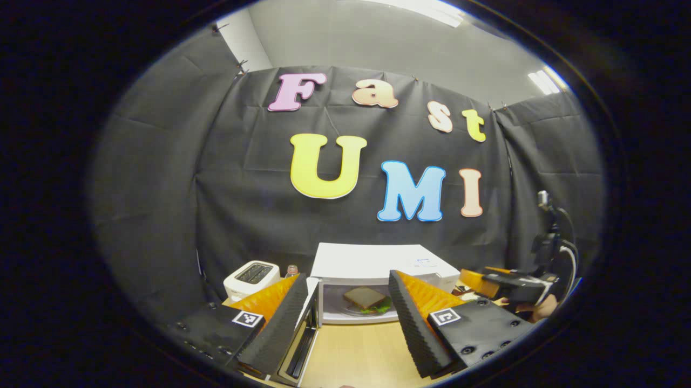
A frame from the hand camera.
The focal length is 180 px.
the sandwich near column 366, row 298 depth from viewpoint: 53.2 centimetres
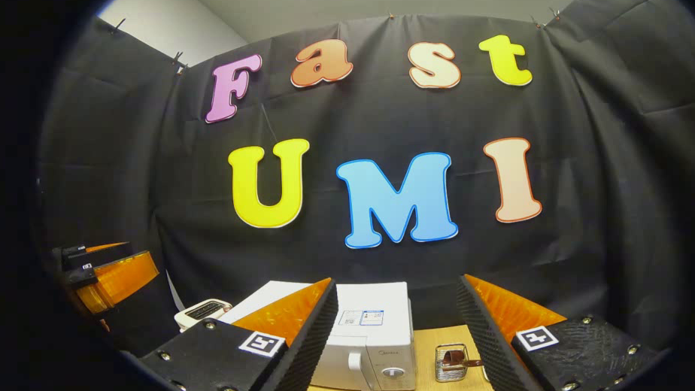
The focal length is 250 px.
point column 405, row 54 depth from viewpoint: 71.1 centimetres
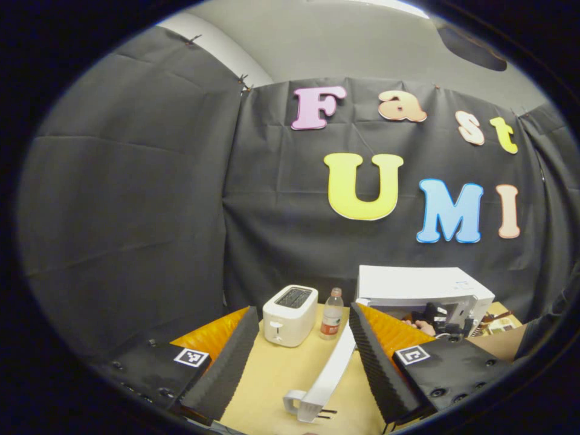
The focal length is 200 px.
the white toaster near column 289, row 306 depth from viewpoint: 53.9 centimetres
